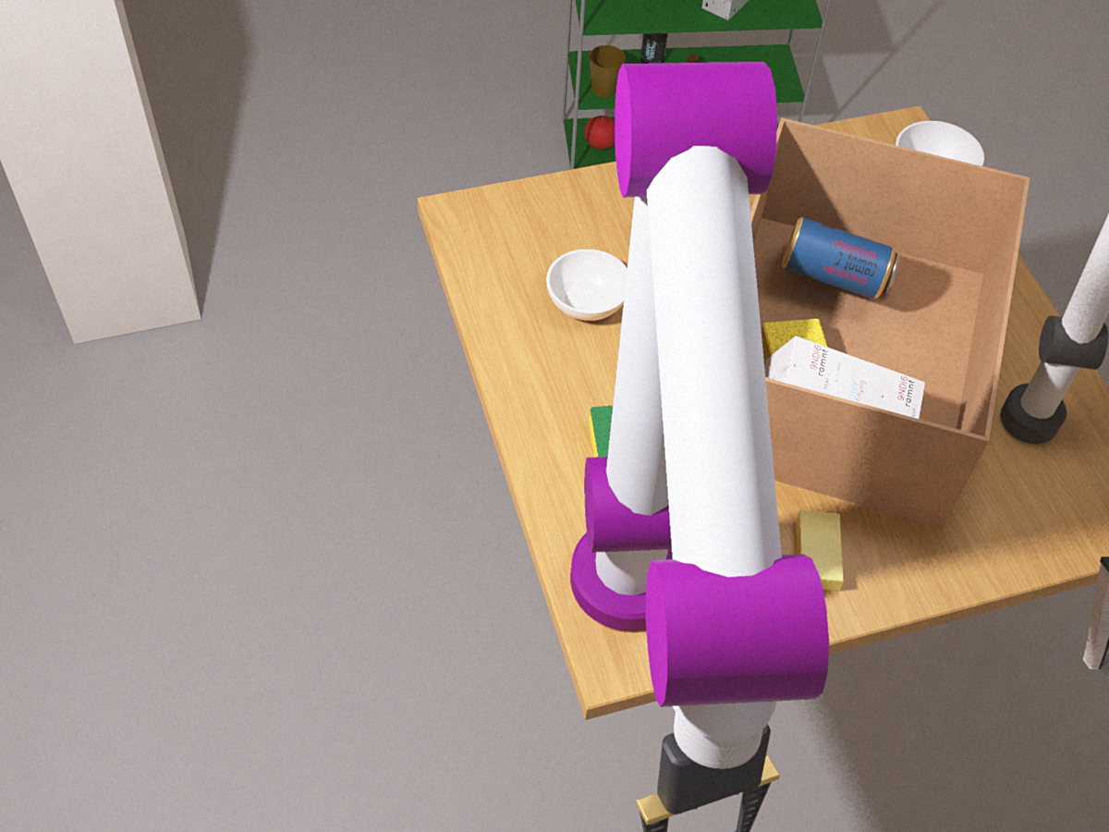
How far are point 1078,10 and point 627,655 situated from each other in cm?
288.0

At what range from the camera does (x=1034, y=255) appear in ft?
9.988

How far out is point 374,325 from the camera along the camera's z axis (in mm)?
2850

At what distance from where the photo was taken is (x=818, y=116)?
3.289 m

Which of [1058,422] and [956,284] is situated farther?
[956,284]

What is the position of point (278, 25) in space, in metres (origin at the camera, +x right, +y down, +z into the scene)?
(-0.702, -0.994, 3.412)

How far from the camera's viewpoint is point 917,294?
168.9cm

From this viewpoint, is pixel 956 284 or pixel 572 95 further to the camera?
pixel 572 95

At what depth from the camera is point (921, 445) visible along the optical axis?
4.564 feet

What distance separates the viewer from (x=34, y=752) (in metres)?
2.278

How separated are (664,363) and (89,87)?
68.13 inches

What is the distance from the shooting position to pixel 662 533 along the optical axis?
127.4 centimetres

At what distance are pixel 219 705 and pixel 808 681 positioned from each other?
1711mm

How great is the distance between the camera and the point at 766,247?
172.7cm

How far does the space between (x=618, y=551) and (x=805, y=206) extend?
63.5 cm

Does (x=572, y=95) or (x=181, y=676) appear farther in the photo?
(x=572, y=95)

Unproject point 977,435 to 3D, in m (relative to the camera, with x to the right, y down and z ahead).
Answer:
(0.428, 0.020, 1.358)
